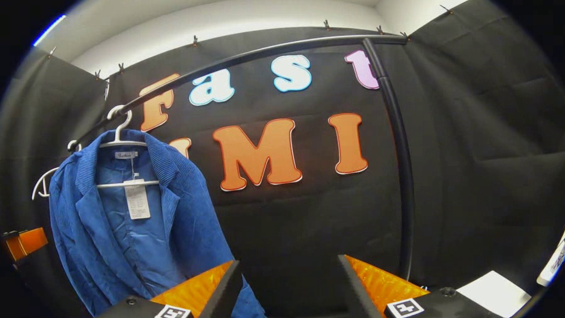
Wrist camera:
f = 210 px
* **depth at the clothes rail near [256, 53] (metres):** 0.26
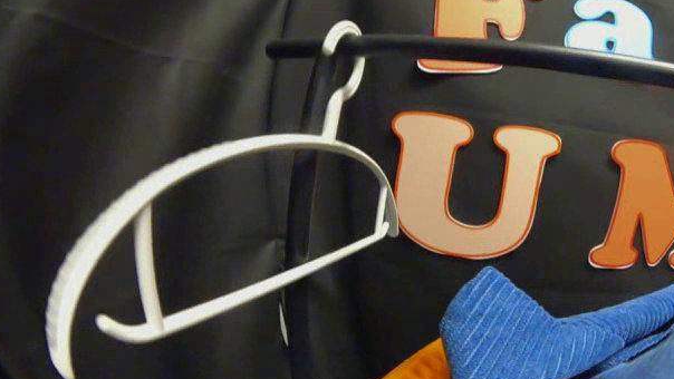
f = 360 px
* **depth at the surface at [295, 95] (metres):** 0.71
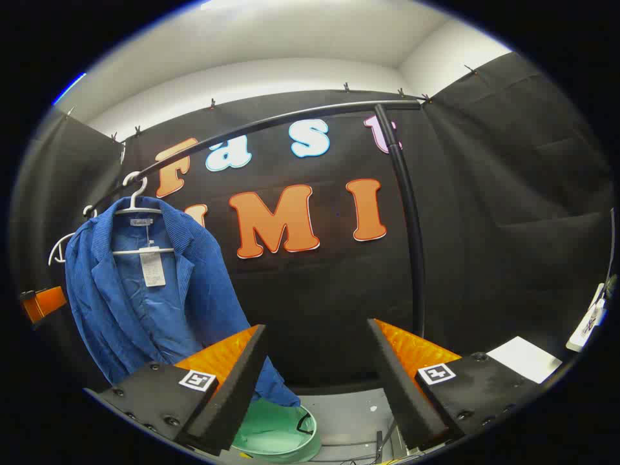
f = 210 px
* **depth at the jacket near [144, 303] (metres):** 0.34
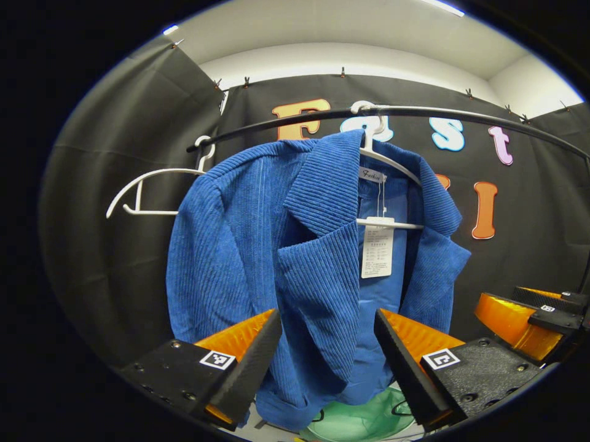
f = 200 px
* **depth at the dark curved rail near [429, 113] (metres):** 0.17
